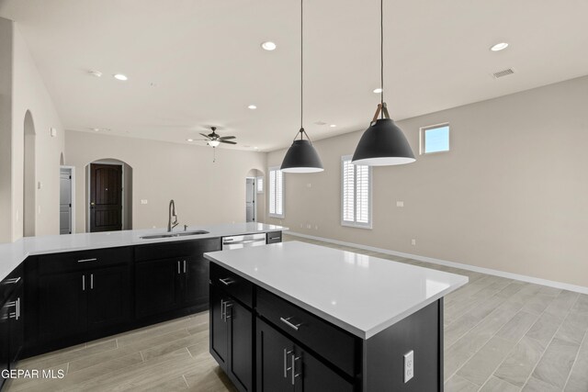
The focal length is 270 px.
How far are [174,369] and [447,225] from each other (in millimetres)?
4989

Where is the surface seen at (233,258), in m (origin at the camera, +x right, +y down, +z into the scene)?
(-0.45, 0.46, 1.99)

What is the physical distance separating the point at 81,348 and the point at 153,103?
13.1 ft

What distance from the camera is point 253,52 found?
3178 mm

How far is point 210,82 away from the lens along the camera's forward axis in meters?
4.01

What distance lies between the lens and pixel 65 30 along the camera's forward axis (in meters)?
2.75

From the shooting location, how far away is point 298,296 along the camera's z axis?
125 centimetres

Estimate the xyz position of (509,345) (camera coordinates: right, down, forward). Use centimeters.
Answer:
(200, 139, 248)

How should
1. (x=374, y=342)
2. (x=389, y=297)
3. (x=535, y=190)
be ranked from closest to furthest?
(x=374, y=342) → (x=389, y=297) → (x=535, y=190)

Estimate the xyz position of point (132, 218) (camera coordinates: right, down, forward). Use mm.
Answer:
(-4668, 638, 7742)

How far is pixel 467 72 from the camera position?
362 cm

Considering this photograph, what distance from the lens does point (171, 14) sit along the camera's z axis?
250 centimetres

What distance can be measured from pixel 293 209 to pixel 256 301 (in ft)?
24.3

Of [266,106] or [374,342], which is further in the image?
[266,106]

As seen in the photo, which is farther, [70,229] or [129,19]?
[70,229]

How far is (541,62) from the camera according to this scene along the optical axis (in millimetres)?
3369

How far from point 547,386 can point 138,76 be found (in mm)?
5451

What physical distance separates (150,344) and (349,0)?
3.59m

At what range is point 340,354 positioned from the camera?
3.47 ft

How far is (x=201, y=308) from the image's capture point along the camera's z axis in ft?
10.4

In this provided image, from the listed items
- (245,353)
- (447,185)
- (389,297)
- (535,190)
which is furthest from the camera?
(447,185)

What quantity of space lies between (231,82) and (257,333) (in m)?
3.59

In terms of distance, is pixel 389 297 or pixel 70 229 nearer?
pixel 389 297
